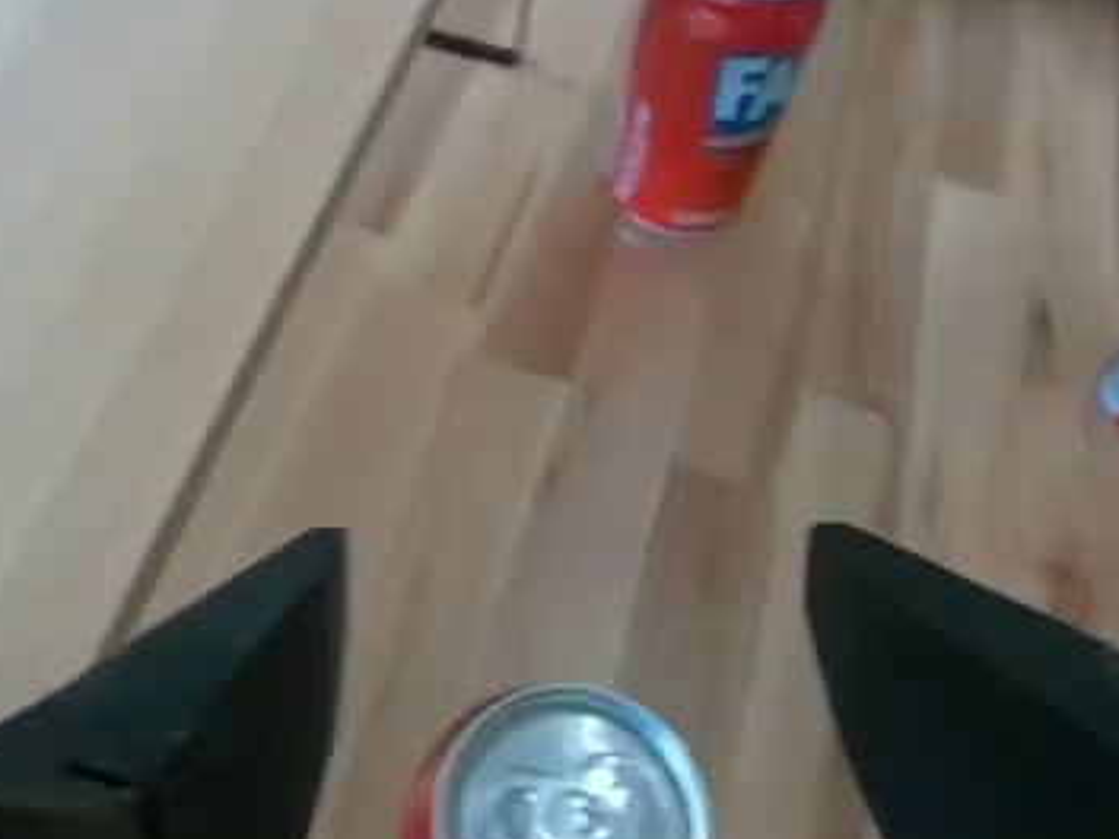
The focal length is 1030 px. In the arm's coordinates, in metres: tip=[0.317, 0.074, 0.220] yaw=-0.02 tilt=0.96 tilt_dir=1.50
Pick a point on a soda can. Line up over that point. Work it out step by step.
Soda can: at (561, 811)
Spot straight below the gripper: (506, 813)
Offset right in the picture ~ 0.011 m
Offset up in the picture ~ 0.001 m
Picture right, in the arm's axes = (cos(yaw), sin(yaw)) = (cos(-0.02), sin(-0.02)) = (1.000, -0.020)
Picture up, in the arm's axes = (-sin(yaw), cos(yaw)) = (0.020, 1.000)
Move = offset right * picture right + offset up * picture up = 0.011 * (1.000, -0.020) + 0.001 * (0.020, 1.000) = (0.011, 0.001) m
New position = tip + move = (0.317, 0.074) + (0.011, 0.001) = (0.328, 0.075) m
Distance to move = sqrt(0.011**2 + 0.001**2) = 0.011 m
Lined up before moving (within 0.02 m)? 0.011 < 0.02, so yes
